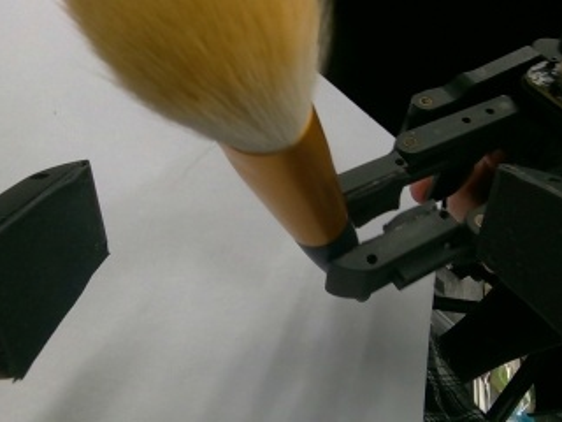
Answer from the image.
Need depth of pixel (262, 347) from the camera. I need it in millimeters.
Around 204 mm
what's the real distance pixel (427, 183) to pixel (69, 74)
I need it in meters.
Around 0.230 m
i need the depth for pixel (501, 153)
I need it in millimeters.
Around 154 mm
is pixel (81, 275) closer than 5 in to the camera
Yes
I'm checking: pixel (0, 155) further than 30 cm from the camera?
No
